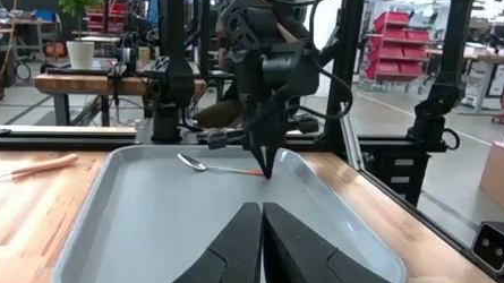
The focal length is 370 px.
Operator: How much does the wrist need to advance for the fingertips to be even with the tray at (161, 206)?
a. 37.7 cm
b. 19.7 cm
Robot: a. 37.7 cm
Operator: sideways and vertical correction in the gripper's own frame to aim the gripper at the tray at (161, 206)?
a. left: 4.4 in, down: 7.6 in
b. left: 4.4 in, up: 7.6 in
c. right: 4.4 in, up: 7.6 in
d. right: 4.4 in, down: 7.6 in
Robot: a. left: 4.4 in, down: 7.6 in
